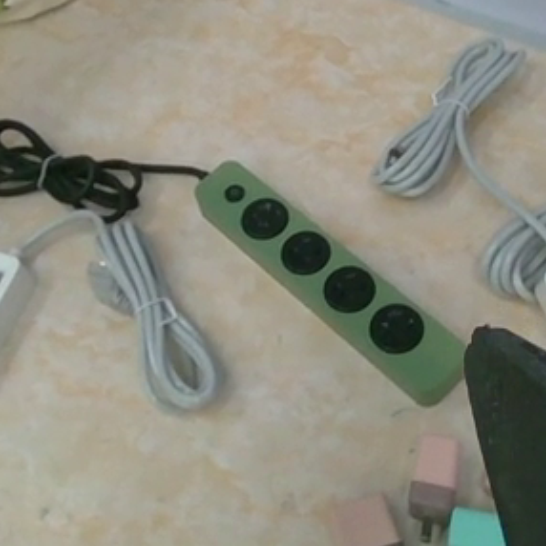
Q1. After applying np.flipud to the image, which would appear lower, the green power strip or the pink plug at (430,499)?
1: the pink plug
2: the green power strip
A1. 2

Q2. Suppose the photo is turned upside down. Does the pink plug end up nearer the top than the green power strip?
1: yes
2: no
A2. 1

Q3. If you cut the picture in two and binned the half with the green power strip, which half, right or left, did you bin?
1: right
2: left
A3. 1

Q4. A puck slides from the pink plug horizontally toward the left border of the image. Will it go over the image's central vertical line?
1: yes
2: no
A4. 1

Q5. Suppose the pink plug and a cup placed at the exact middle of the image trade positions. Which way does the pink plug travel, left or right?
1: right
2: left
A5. 2

